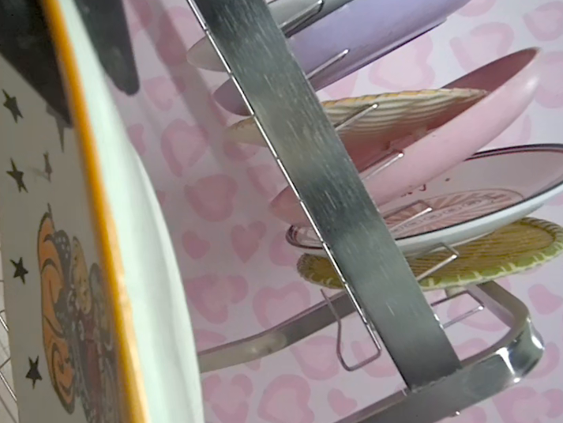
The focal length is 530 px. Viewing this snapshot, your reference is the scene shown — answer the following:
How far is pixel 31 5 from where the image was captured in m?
0.079

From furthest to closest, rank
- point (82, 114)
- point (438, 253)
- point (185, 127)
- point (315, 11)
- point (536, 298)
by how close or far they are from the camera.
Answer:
1. point (536, 298)
2. point (185, 127)
3. point (438, 253)
4. point (315, 11)
5. point (82, 114)

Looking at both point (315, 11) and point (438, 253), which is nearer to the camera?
point (315, 11)

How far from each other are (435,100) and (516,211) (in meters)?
0.071

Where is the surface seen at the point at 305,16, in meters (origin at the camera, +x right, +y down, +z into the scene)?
(0.010, -0.099, 0.302)

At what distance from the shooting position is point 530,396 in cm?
71.4

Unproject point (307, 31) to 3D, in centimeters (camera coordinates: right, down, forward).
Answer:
(1.1, -9.2, 30.2)

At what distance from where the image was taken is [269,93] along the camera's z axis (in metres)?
0.279

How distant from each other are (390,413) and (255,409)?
431 mm

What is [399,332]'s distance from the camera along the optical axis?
11.79 inches

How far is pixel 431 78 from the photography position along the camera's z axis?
0.661m

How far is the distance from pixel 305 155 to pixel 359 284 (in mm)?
70

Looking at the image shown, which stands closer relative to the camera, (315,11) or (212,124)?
(315,11)

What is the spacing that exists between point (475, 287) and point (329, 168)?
0.468ft

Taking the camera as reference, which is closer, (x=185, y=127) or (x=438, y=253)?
(x=438, y=253)

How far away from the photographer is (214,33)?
0.274 m

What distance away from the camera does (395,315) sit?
0.297 meters

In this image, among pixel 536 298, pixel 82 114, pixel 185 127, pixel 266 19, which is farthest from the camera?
pixel 536 298

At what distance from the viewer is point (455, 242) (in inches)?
13.02

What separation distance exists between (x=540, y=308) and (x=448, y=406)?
1.468ft

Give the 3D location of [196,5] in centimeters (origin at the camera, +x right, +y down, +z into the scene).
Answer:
(-4.6, -9.9, 27.2)

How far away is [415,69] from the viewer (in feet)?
2.161

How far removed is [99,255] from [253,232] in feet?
1.984
